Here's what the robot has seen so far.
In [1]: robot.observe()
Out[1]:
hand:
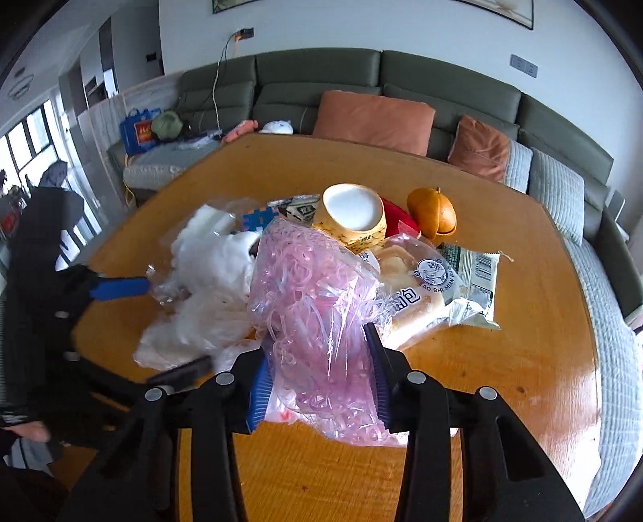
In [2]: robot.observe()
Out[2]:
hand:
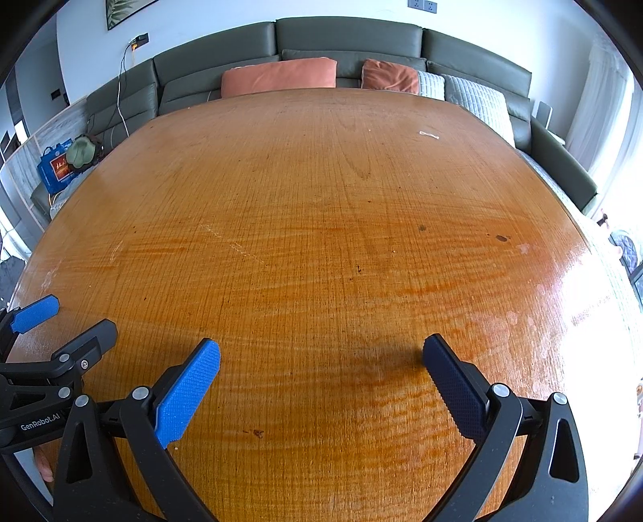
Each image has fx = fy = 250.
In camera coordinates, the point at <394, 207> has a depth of 16.9cm.
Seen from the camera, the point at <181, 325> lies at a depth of 11.5cm.
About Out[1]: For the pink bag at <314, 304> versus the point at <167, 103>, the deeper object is the point at <167, 103>.
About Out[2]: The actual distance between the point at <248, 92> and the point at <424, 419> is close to 121.3cm.
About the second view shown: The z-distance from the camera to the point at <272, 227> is 15.6cm.
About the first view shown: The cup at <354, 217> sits 18.2cm from the camera.
